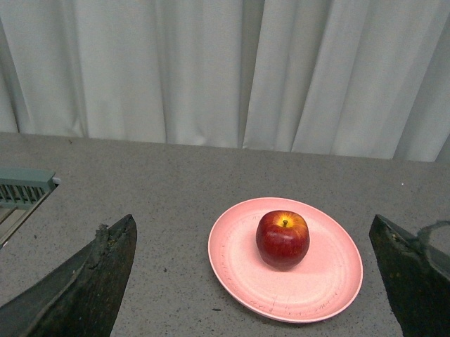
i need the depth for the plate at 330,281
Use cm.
That's 39.9 cm.
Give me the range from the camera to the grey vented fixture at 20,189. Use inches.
Approximately 23.8 in.
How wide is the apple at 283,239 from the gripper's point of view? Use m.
0.074 m, roughly.
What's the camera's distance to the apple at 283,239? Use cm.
I'd estimate 37.8 cm.
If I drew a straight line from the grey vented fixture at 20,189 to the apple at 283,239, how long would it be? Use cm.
roughly 57.2 cm
